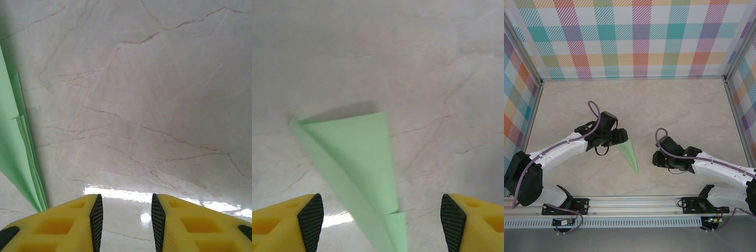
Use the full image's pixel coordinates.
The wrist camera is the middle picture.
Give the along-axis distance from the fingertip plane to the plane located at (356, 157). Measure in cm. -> 9.5 centimeters
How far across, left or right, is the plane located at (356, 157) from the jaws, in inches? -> left 0.9 inches
